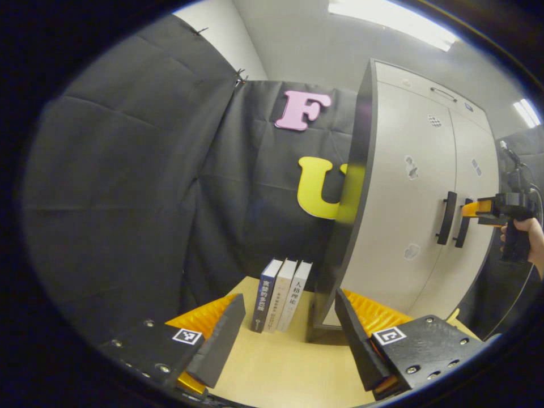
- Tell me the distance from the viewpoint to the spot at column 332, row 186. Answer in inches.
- 34.5 in
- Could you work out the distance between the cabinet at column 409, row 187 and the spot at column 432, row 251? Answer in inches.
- 8.4 in
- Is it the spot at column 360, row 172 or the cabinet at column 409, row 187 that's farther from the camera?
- the spot at column 360, row 172
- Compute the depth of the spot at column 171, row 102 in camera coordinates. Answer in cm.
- 61.4 cm
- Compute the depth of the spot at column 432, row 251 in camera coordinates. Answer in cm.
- 32.0 cm
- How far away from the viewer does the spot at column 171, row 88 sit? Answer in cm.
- 57.7 cm
